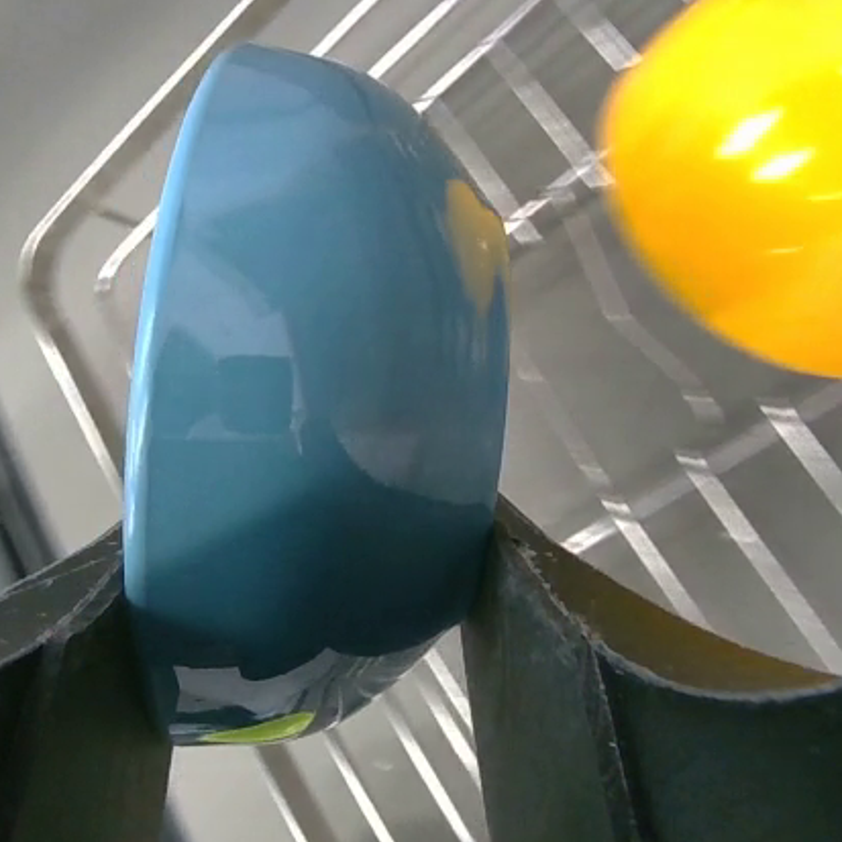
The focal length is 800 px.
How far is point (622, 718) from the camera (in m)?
0.060
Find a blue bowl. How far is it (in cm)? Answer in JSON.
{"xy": [321, 357], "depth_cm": 9.2}
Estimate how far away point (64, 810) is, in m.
0.074
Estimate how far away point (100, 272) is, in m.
0.414
